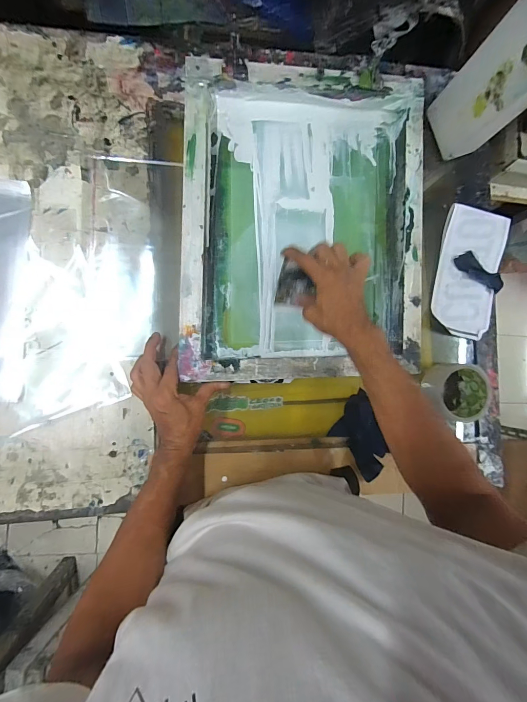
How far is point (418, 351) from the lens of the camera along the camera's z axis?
514mm

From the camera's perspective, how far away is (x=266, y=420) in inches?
22.54

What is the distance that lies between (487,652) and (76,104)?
2.341 ft

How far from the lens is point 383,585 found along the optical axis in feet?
0.672

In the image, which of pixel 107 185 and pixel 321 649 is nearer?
pixel 321 649

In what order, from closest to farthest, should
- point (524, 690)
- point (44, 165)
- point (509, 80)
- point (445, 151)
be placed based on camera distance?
point (524, 690), point (509, 80), point (44, 165), point (445, 151)

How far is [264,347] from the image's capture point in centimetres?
51.8

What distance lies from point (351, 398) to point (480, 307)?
27.6cm

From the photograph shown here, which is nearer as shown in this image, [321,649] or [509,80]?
[321,649]

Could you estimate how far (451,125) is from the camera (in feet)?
1.709

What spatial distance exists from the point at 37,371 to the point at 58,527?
0.997 meters

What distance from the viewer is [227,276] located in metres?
0.512

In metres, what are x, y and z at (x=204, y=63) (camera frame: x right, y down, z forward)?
(-0.083, -0.409, 0.472)

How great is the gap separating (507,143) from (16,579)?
172.4 cm

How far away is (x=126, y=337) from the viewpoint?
511 millimetres

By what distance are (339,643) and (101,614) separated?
0.914 feet

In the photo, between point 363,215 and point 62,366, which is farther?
point 363,215

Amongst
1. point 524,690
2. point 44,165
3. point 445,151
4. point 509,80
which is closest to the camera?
point 524,690

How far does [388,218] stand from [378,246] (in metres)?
0.048

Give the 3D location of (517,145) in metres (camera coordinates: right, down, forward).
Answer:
(0.449, -0.363, 0.588)

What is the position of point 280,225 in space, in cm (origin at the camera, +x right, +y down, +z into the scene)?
(2.6, -19.7, 52.4)

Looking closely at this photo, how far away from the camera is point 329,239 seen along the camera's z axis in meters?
0.534

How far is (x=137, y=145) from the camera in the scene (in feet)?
1.634
